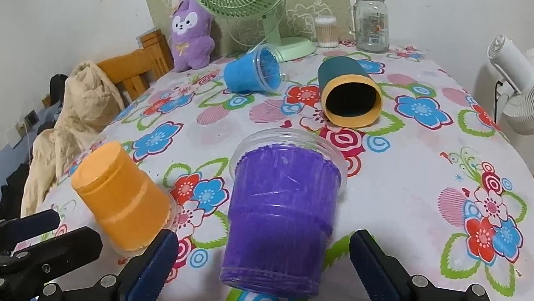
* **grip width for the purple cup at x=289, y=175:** 0.054m.
